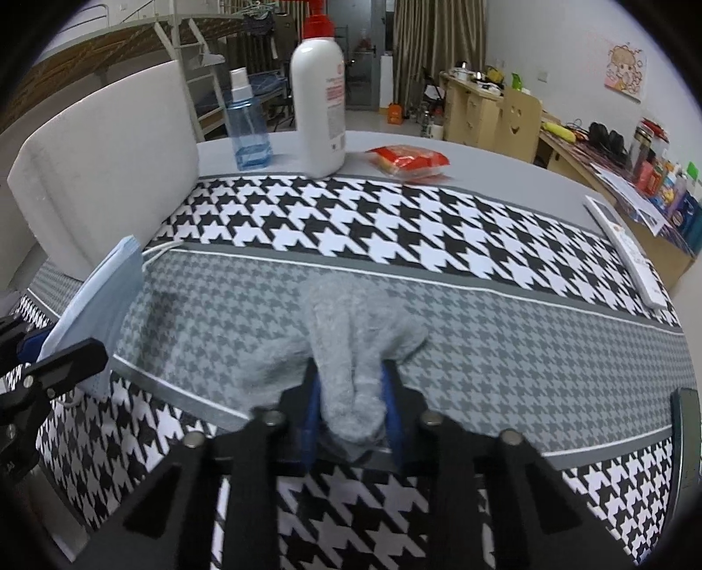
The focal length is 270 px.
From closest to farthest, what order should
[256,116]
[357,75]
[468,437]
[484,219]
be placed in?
1. [468,437]
2. [484,219]
3. [256,116]
4. [357,75]

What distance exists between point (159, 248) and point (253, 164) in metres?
0.149

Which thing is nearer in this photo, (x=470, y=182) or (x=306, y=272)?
(x=306, y=272)

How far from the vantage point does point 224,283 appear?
0.167 meters

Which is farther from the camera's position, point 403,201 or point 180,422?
point 403,201

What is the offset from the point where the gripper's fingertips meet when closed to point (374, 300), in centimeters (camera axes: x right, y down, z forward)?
(1.0, -3.6, 0.1)

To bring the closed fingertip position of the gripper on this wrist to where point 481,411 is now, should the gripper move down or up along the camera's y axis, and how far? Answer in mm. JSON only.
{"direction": "down", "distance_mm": 19}

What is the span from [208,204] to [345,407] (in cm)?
23.9

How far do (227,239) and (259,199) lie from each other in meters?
0.060

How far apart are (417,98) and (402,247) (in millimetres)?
3240

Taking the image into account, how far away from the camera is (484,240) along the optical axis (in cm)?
19.1

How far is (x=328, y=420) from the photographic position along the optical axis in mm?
98

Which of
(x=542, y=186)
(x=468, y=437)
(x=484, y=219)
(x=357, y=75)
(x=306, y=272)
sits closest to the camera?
(x=468, y=437)

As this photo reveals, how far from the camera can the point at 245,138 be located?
247 mm

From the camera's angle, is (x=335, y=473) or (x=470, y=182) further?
(x=470, y=182)

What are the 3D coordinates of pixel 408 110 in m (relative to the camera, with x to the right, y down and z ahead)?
(0.690, -2.291, 2.640)

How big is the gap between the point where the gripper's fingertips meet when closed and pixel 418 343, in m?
0.035

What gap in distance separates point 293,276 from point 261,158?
7.54 inches

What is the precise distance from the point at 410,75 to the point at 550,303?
351.1 cm

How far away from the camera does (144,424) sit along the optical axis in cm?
10.5

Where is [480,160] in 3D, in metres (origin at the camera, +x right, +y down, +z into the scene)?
(0.172, -0.184, 0.295)

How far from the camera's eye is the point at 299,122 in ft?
0.672

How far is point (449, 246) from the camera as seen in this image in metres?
0.187

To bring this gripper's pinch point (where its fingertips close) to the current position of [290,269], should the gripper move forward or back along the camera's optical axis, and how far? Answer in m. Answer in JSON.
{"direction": "forward", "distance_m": 0.043}

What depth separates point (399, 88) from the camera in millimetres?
2553

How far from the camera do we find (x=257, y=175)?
0.263 m

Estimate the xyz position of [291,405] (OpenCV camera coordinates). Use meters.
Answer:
(-0.020, 0.037, 0.086)
